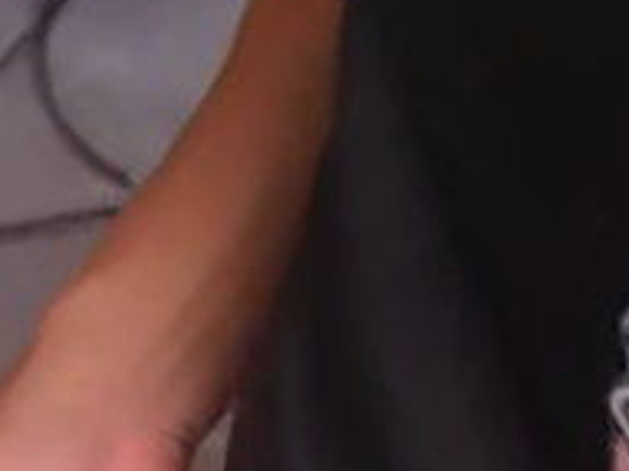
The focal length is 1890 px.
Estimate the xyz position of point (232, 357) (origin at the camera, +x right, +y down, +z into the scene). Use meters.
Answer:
(-0.025, 0.036, 0.566)

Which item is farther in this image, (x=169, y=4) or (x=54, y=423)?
(x=169, y=4)

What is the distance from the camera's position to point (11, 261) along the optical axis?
168.3 centimetres

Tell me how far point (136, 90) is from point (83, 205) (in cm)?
12.8

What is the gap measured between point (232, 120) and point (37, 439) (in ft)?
0.361

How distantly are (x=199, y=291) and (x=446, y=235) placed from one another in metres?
0.186

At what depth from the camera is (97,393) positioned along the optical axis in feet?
1.788

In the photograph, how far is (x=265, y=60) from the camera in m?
0.563

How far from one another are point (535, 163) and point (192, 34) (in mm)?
1490

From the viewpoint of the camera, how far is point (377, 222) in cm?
38.3

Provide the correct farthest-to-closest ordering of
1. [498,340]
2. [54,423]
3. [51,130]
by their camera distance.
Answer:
1. [51,130]
2. [54,423]
3. [498,340]

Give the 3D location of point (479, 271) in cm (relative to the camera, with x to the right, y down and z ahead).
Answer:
(3.2, 0.7, 38.2)

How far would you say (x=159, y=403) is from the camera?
55.6 cm

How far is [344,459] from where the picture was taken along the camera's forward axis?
1.267 ft

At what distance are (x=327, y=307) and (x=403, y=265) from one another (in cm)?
2.3

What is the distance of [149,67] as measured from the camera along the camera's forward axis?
183.5cm

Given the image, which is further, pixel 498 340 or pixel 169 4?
pixel 169 4

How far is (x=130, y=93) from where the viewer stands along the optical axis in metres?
1.810

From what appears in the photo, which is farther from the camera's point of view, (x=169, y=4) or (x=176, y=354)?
(x=169, y=4)

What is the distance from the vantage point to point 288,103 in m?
0.565

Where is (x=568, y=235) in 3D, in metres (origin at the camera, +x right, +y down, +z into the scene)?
(0.050, 0.000, 0.388)

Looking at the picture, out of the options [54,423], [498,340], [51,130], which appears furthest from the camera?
[51,130]

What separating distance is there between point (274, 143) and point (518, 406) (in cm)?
20.9
